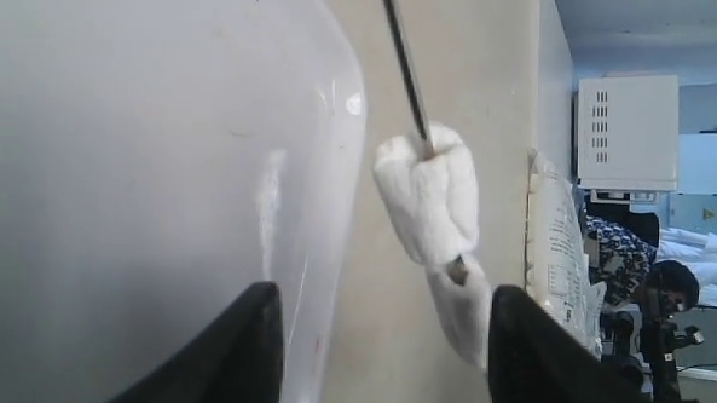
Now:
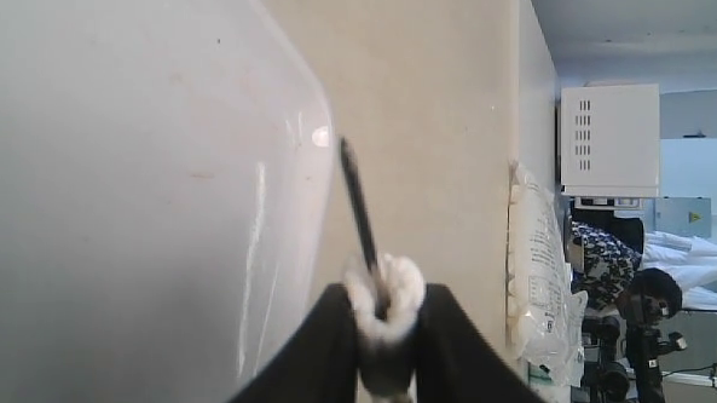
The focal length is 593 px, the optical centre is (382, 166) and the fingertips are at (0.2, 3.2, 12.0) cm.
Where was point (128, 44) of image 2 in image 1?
out of view
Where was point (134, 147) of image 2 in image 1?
[178, 101]
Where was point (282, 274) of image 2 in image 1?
[316, 247]
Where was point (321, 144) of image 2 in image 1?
[354, 112]
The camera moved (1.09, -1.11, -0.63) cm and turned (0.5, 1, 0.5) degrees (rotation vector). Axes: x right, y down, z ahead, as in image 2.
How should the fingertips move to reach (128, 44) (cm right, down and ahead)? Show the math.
Match in image 1: out of view, so can't triangulate
Depth ≈ 17.4 cm
Right of the camera = (x - centre x) × depth / focal length = (128 - 382) × 17.4 / 593 = -7.5 cm
Down from the camera = (y - centre y) × depth / focal length = (44 - 166) × 17.4 / 593 = -3.6 cm
From the fingertips = (right, down, depth) - fingertips = (-7.5, -3.6, 17.4) - (0.2, 3.2, 12.0) = (-7.7, -6.8, 5.4) cm
Would the fingertips close on that exact spot? no
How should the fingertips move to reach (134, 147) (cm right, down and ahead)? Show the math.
Match in image 1: (178, 101)
Lens distortion: small
Without the rotation = (178, 101) rotated by (-0.5, -1, -0.5) degrees = (166, 108)
Disparity in y = 108 - 147 = -39 px
Pixels from centre = 108 - 166 = -58 px
Depth = (focal length × move down - pixels from centre × move ahead) / disparity = (593 × (-1.11) - (-58) × (-0.63)) / (-39) = (-658.23 - 36.54) / (-39) = -694.77 / (-39) = 17.8 cm
Right of the camera = (x - centre x) × depth / focal length = (134 - 382) × 17.8 / 593 = -7.4 cm
Down from the camera = (y - centre y) × depth / focal length = (147 - 166) × 17.8 / 593 = -0.6 cm
From the fingertips = (right, down, depth) - fingertips = (-7.4, -0.6, 17.8) - (0.2, 3.2, 12.0) = (-7.6, -3.8, 5.8) cm
Would the fingertips close on that exact spot? no
